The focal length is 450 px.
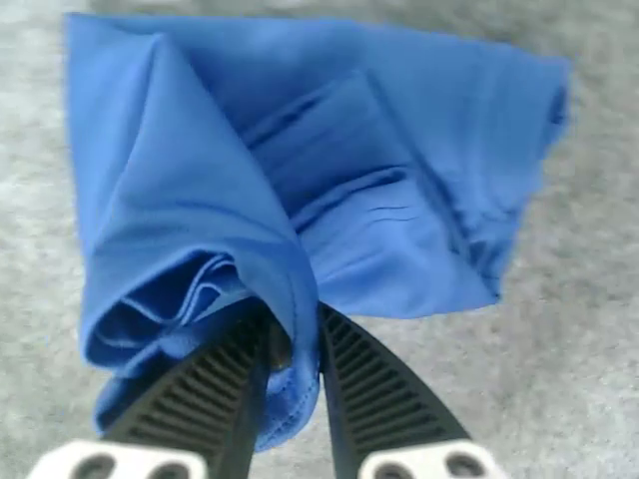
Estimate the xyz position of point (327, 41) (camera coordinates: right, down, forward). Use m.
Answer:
(0.000, -0.070, 0.159)

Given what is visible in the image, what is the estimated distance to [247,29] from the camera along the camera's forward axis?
0.160 metres

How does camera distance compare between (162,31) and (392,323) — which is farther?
(392,323)

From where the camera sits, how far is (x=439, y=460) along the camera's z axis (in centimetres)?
7.4

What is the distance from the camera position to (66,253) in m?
0.218

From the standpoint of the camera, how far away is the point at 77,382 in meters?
0.249

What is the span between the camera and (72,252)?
8.56 inches

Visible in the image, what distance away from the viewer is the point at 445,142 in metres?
0.167

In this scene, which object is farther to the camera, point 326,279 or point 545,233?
point 545,233

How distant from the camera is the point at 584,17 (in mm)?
171

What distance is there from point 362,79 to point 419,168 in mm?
39

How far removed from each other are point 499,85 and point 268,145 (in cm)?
8.7

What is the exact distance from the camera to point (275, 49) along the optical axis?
0.161 metres

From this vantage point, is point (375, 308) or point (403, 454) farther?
point (375, 308)

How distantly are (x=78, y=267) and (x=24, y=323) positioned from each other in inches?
1.93

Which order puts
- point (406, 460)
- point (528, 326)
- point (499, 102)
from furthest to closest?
point (528, 326) → point (499, 102) → point (406, 460)

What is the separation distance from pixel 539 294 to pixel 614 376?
0.068m

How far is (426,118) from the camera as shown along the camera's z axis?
16.5 centimetres

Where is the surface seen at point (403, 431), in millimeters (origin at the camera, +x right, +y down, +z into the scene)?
(14, 36, 84)

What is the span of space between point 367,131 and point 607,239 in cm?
12.6

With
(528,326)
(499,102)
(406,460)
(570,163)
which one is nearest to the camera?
(406,460)

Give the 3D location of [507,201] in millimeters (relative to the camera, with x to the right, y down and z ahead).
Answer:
(69, -15, 174)

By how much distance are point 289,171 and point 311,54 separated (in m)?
0.043
